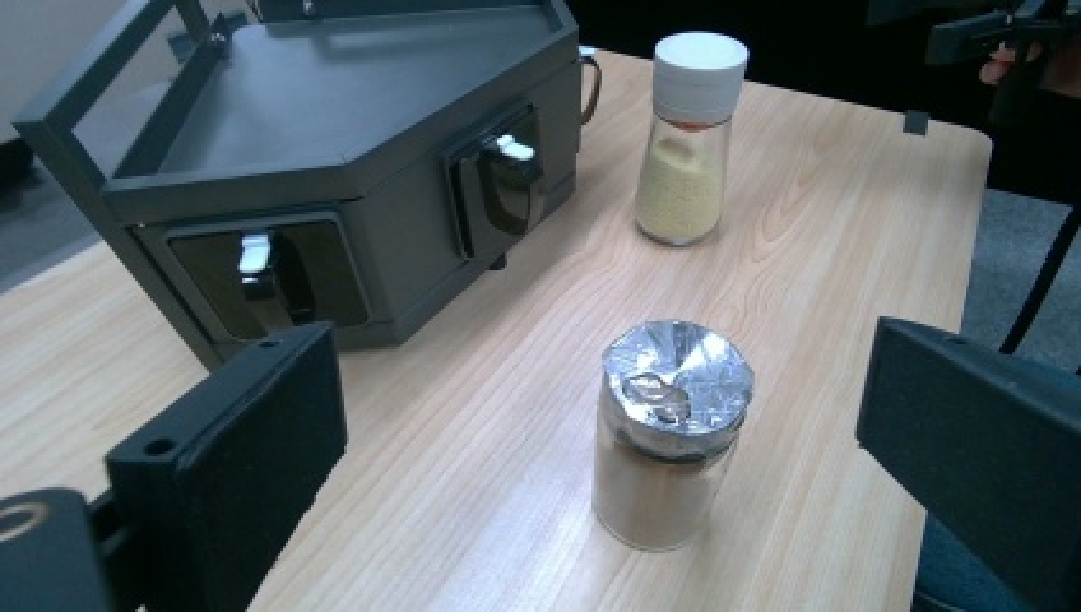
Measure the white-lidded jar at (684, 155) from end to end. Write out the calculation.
Physical size ≈ 16.9 cm
Opposite edges: (669, 243), (705, 34)
Size in the image = √((705 - 669)² + (243 - 34)²) = 212 px
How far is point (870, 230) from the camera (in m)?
0.517
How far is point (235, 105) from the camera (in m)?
0.374
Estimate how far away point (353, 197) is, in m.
0.312
